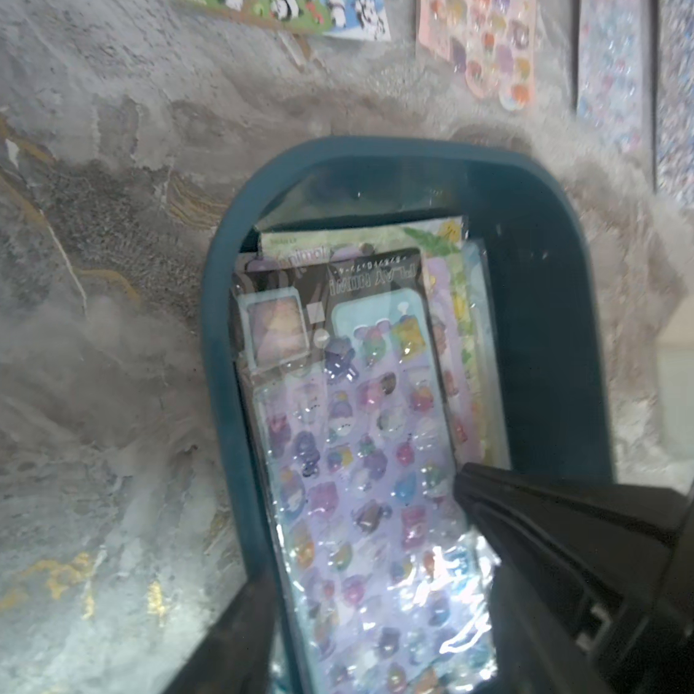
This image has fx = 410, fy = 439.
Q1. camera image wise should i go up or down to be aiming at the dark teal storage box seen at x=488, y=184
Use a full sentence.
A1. In the camera picture, the jaws need to travel toward the dark teal storage box by going up.

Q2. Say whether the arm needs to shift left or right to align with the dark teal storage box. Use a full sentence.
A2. For alignment with the dark teal storage box, the direction of travel is right.

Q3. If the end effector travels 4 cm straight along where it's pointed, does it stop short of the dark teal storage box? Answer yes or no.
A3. yes

